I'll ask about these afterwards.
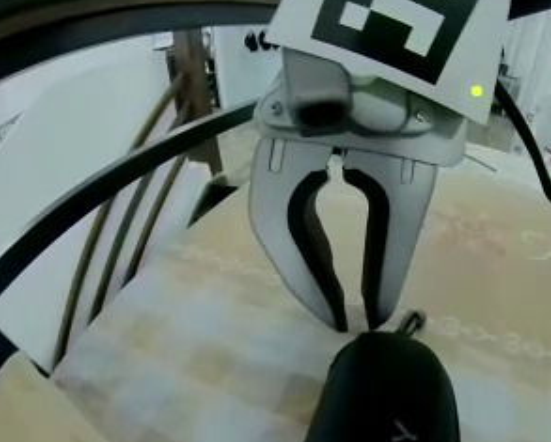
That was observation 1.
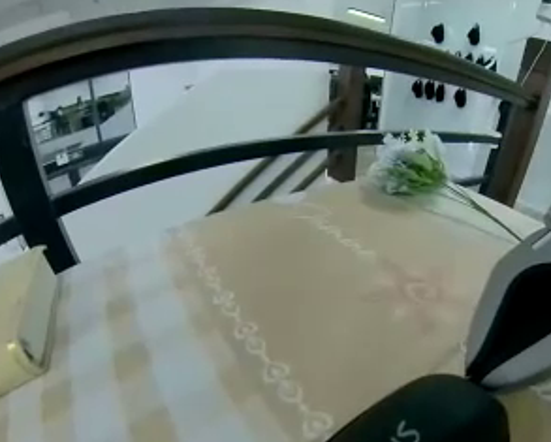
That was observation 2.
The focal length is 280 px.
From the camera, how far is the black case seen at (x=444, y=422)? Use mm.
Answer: 83
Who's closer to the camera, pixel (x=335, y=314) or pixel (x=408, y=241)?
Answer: pixel (x=335, y=314)
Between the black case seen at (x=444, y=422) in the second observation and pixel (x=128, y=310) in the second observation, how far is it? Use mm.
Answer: 275
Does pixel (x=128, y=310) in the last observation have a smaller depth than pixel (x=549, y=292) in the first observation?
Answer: No.
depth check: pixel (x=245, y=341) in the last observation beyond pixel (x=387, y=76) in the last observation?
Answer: No.
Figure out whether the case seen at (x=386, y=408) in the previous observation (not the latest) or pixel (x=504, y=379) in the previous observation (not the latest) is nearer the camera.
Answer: case seen at (x=386, y=408) in the previous observation (not the latest)
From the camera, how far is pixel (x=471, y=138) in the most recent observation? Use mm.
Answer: 857
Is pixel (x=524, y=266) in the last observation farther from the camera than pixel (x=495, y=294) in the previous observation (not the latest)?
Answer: No.
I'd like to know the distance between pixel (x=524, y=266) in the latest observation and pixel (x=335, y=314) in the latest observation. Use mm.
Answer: 150
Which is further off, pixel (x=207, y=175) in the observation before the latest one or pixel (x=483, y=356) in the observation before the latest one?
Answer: pixel (x=207, y=175) in the observation before the latest one
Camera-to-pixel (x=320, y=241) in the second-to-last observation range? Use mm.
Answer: 161
